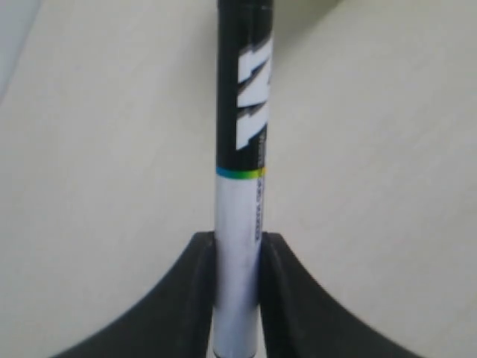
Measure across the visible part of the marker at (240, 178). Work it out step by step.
Real size: about 1.3 cm
Opposite edges: (216, 178), (264, 179)
Size in pixels = sqrt((264 - 216)^2 + (179 - 178)^2) = 48 px
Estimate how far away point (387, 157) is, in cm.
16.3
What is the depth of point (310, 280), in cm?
8.7
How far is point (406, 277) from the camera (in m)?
0.16
